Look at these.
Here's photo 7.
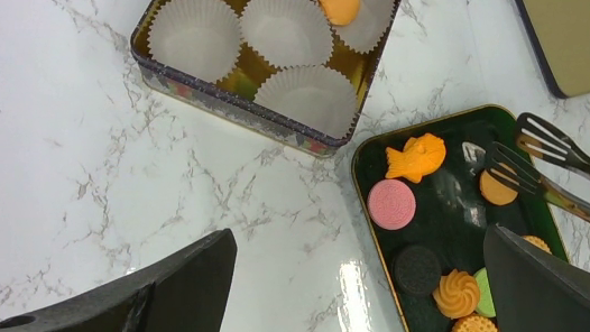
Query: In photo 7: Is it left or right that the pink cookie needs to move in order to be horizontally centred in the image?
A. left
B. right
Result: A. left
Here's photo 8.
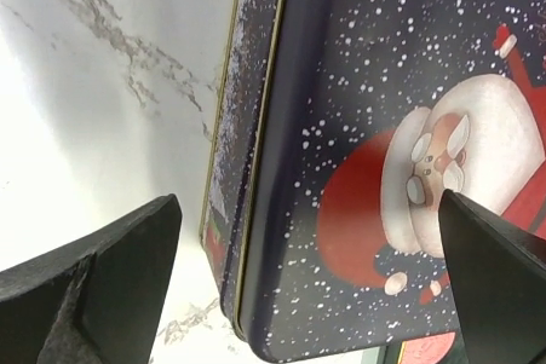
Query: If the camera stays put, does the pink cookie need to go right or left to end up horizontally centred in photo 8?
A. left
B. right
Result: A. left
